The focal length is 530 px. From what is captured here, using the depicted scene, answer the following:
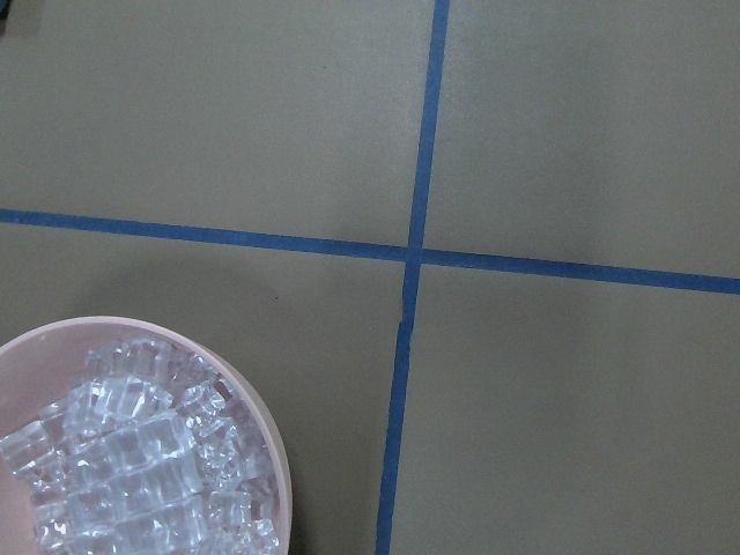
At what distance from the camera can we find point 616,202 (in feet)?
1.143

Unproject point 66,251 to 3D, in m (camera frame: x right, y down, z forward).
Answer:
(-0.220, -0.018, 0.385)

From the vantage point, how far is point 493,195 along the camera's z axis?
1.171 ft

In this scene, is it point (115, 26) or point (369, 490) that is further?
point (115, 26)

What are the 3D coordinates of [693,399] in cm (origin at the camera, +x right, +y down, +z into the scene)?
(20.1, 7.7, 33.3)

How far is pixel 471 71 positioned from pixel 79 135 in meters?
0.287

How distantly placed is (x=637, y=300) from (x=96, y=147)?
0.390m

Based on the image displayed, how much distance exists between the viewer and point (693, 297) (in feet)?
1.110

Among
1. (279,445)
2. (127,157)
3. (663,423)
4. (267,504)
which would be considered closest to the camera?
(279,445)

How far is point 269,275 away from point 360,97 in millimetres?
139

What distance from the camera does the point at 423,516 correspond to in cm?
34.3

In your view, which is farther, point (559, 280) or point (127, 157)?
point (127, 157)

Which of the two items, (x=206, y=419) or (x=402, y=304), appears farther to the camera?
(x=402, y=304)

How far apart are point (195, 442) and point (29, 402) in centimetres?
11.0

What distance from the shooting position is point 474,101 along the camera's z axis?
1.195ft

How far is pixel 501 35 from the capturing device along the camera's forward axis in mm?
367

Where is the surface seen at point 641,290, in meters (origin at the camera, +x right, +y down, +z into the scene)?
(0.173, 0.010, 0.342)

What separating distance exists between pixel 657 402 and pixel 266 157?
0.304m

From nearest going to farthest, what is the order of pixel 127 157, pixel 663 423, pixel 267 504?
pixel 267 504
pixel 663 423
pixel 127 157

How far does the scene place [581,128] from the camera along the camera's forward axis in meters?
0.355

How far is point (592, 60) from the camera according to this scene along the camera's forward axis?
359mm

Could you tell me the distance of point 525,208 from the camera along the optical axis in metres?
0.354

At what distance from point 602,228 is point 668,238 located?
0.041 meters
